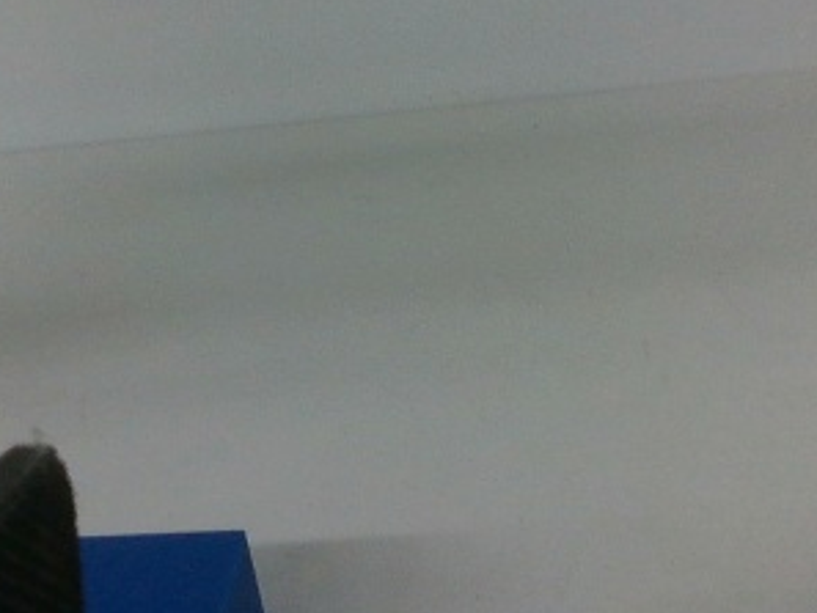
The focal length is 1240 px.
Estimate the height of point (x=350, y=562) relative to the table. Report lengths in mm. 0 mm
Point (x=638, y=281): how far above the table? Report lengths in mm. 0 mm
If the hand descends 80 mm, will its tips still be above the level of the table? yep
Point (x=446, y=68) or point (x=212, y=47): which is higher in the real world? point (x=212, y=47)
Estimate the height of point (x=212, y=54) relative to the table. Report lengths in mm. 45 mm
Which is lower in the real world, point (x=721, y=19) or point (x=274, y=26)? point (x=721, y=19)
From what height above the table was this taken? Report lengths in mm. 257 mm
